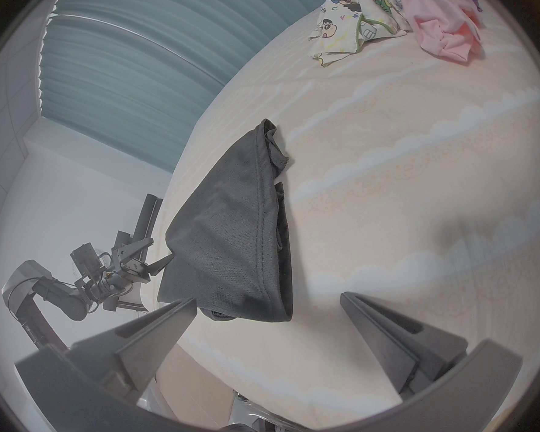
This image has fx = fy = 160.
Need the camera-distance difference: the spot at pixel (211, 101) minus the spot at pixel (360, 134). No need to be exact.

Relative to the spot at pixel (360, 134), the spot at pixel (211, 101) is further back by 1.26 m.

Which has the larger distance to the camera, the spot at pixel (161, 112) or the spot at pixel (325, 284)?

When the spot at pixel (161, 112) and the spot at pixel (325, 284) are compared by camera distance, the farther is the spot at pixel (161, 112).

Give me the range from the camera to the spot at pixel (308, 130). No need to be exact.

In camera coordinates, the spot at pixel (308, 130) has a depth of 0.15 m.

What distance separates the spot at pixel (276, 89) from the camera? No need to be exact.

The estimated depth of the spot at pixel (276, 89) from the camera is 0.25 m.

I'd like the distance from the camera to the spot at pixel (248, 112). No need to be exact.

The photo places the spot at pixel (248, 112) at a depth of 0.30 m.

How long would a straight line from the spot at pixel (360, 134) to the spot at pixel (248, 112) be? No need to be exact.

A straight line from the spot at pixel (360, 134) to the spot at pixel (248, 112) would be 0.28 m long.

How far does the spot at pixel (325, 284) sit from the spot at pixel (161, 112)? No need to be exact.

From the spot at pixel (161, 112) to the spot at pixel (325, 284) it is 2.20 m.

